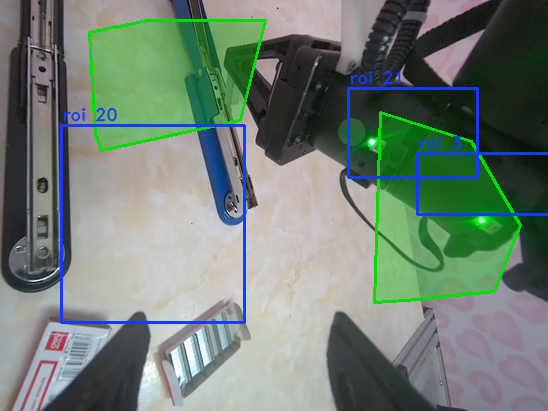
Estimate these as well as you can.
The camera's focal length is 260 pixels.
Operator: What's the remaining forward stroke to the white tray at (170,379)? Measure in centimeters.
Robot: 6.0
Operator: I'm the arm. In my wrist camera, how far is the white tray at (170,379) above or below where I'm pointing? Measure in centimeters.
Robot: 14.5 down
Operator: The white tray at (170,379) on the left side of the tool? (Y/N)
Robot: Y
